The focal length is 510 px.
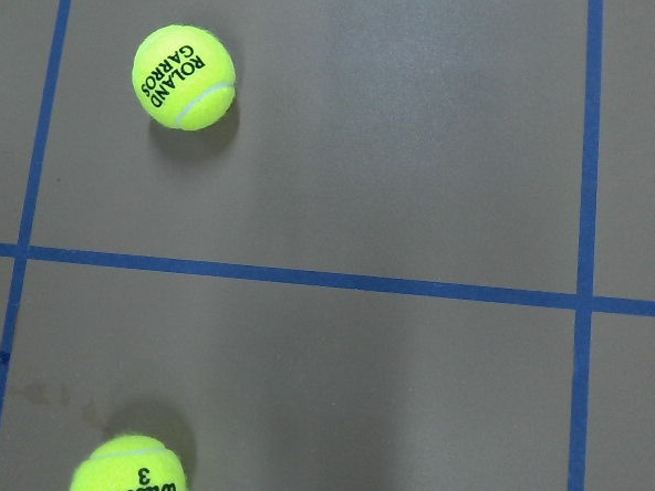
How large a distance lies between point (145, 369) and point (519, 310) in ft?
0.863

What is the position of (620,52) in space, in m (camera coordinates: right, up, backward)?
(0.201, 0.133, -0.352)

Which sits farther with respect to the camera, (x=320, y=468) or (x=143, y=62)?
(x=320, y=468)

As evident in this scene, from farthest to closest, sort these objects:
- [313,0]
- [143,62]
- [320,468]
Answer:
[313,0], [320,468], [143,62]

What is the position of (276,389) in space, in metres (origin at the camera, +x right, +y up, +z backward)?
(-0.036, -0.100, -0.355)

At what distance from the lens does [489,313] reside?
1.130 feet

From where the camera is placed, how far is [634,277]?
33.7 cm

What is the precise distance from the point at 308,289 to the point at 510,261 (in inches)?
5.46

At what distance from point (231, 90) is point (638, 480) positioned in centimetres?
36.4

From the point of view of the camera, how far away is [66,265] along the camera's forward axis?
37.9 centimetres

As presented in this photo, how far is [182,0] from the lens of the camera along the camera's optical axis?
15.37 inches

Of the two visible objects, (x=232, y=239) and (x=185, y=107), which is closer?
(x=185, y=107)

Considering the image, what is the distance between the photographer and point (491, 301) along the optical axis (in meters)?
0.345

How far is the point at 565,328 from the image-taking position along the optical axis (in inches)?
13.33

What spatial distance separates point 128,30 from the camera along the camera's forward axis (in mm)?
393

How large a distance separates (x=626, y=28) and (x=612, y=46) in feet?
0.055

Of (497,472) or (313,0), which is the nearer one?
(497,472)

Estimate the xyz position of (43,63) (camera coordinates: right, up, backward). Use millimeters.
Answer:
(-225, 145, -398)

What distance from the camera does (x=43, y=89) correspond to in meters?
0.396

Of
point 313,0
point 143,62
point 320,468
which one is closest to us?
point 143,62

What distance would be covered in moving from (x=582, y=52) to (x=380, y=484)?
12.83 inches

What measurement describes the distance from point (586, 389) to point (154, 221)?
12.53 inches

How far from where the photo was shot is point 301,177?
0.367m
